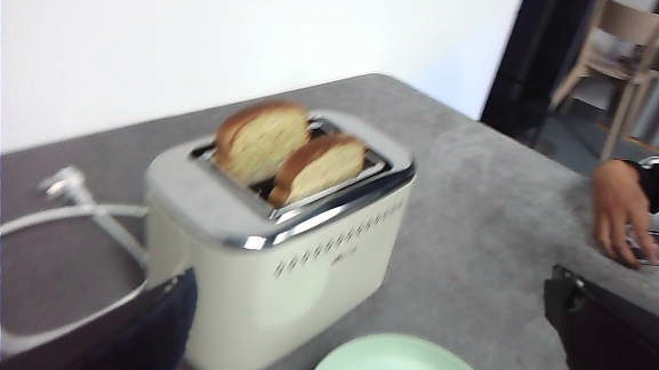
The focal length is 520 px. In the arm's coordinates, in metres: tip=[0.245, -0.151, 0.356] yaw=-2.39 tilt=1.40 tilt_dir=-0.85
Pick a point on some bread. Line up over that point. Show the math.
Bread: pixel (331, 159)
Spot straight below the gripper: below the picture
Gap right in the picture ≈ -0.015 m
Gap up in the picture ≈ 0.299 m
Picture right, in the arm's axes = (cos(yaw), sin(yaw)) = (cos(-2.39), sin(-2.39)) = (-0.731, -0.683)
Picture up, in the arm's axes = (-sin(yaw), cos(yaw)) = (0.683, -0.731)
Move = gap right × picture right + gap up × picture up = -0.015 × (-0.731, -0.683) + 0.299 × (0.683, -0.731) = (0.215, -0.208) m
New position = tip + move = (0.245, -0.151) + (0.215, -0.208) = (0.460, -0.359) m
Distance to move = √(0.215² + (-0.208)²) = 0.299 m
Already lined up (within 0.02 m)? 0.299 ≥ 0.02, so no
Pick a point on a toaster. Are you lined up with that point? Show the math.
Toaster: pixel (280, 271)
Spot straight below the gripper: below the picture
Gap right in the picture ≈ -0.042 m
Gap up in the picture ≈ 0.226 m
Picture right, in the arm's axes = (cos(yaw), sin(yaw)) = (cos(-2.39), sin(-2.39)) = (-0.731, -0.683)
Picture up, in the arm's axes = (-sin(yaw), cos(yaw)) = (0.683, -0.731)
Move = gap right × picture right + gap up × picture up = -0.042 × (-0.731, -0.683) + 0.226 × (0.683, -0.731) = (0.185, -0.137) m
New position = tip + move = (0.245, -0.151) + (0.185, -0.137) = (0.430, -0.288) m
Distance to move = √(0.185² + (-0.137)²) = 0.230 m
Lined up (within 0.02 m)? 0.230 ≥ 0.02, so no
